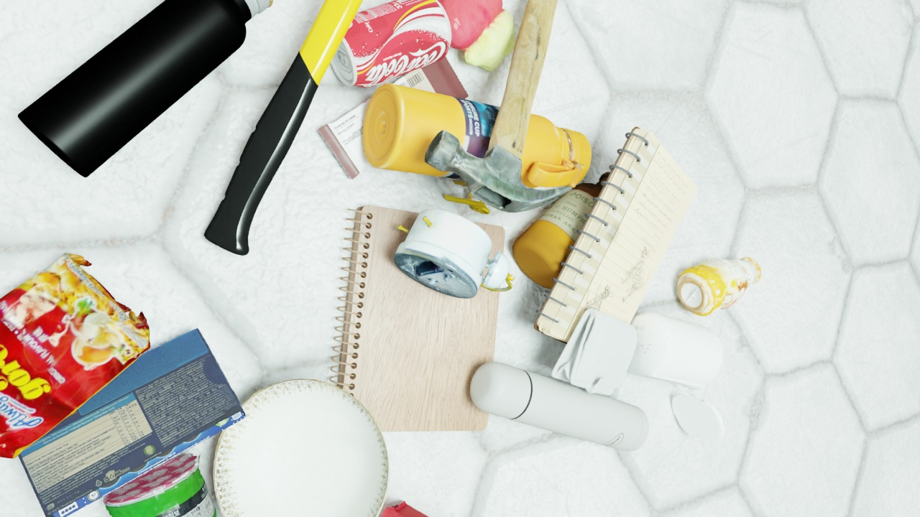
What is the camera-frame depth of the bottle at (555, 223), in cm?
71.0
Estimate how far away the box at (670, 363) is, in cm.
76.9
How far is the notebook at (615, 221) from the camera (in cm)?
69.6
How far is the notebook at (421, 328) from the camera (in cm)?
64.7
